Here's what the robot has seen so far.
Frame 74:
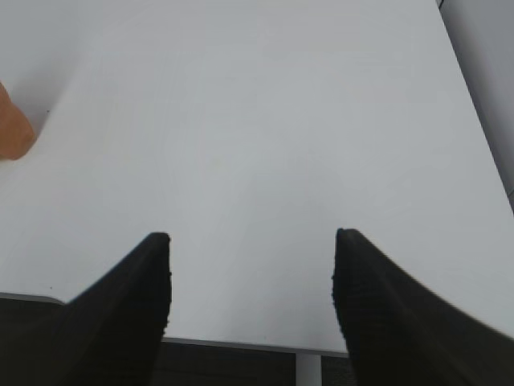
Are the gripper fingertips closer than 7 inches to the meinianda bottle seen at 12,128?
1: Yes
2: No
2
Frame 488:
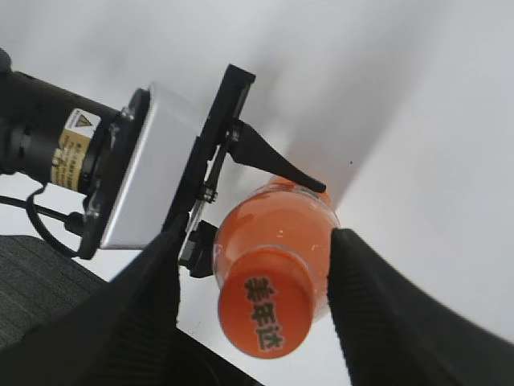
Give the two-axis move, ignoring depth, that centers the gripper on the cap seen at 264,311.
Right by 0.1 inches, down by 0.5 inches
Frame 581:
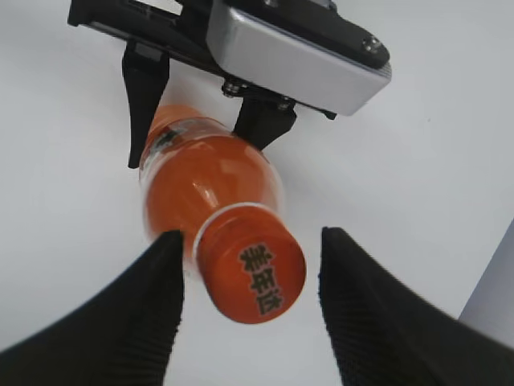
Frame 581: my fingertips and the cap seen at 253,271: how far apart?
0.4 inches
